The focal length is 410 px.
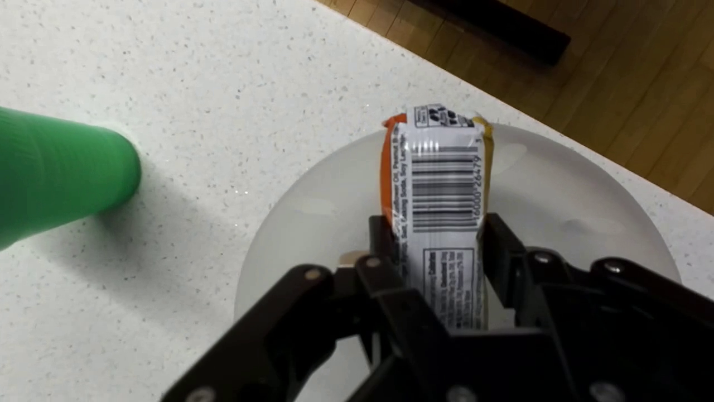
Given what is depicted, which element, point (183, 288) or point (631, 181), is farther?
point (183, 288)

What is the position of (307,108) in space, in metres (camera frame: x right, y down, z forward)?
(-0.035, -0.058, 0.268)

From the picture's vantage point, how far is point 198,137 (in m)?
0.281

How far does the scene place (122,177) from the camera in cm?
27.1

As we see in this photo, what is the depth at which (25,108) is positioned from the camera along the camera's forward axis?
11.74 inches

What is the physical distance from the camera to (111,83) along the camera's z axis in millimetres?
286

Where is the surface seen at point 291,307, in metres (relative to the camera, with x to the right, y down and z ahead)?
(-0.018, 0.029, 0.104)

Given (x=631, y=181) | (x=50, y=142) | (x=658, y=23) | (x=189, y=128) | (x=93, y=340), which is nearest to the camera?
(x=50, y=142)

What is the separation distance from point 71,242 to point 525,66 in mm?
1043

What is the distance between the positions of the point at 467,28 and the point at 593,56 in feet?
1.051

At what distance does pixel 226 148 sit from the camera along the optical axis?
0.279 metres

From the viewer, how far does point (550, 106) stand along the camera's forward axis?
3.434 feet

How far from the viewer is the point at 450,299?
161mm

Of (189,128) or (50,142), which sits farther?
(189,128)

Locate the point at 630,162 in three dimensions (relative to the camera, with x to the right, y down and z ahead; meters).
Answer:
(0.684, -0.087, 1.035)

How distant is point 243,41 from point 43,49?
15.0 cm

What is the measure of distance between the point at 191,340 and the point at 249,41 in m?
0.217

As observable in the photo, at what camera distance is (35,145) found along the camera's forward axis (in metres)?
0.203

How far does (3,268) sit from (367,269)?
1.121 ft

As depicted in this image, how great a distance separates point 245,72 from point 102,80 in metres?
0.106

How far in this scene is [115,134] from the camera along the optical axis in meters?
0.280

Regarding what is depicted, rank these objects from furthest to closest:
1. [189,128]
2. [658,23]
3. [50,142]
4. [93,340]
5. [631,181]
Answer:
1. [658,23]
2. [93,340]
3. [189,128]
4. [631,181]
5. [50,142]

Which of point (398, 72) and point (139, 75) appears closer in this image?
point (398, 72)
